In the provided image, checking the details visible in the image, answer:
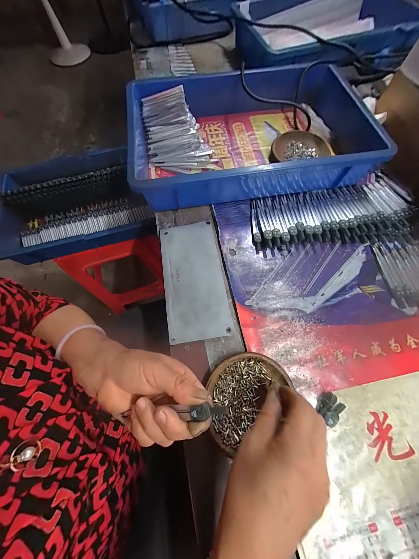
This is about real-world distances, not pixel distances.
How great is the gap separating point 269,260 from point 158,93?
412mm

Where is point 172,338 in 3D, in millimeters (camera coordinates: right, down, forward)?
(-53, 85, 282)

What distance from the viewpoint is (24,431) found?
18.2 centimetres

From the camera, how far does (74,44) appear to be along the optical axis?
1444 millimetres

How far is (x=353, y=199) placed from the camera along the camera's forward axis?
36.9 centimetres

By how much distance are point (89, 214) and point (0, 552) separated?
1.871ft

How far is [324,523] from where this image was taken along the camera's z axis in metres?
0.21

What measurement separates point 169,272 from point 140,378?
16.7 cm

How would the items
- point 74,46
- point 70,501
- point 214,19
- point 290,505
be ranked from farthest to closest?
1. point 74,46
2. point 214,19
3. point 70,501
4. point 290,505

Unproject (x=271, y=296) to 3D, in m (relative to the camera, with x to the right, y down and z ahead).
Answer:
(0.098, 0.027, 0.311)

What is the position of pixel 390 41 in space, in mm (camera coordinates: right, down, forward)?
(431, -567, 469)

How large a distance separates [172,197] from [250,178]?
13.1cm

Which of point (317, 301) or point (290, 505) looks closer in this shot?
point (290, 505)

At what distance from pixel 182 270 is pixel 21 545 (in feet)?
0.95

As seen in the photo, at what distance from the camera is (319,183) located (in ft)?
1.23

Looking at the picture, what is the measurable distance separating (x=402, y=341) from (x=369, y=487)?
0.611 feet

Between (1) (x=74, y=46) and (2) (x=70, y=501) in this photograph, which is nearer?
(2) (x=70, y=501)

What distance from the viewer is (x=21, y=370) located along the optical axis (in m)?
0.19

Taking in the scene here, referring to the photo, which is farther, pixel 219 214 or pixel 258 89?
pixel 258 89

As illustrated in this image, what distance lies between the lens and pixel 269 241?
328mm

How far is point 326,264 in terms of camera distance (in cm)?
33.0

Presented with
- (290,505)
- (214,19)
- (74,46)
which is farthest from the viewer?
(74,46)

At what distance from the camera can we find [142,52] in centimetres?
56.7
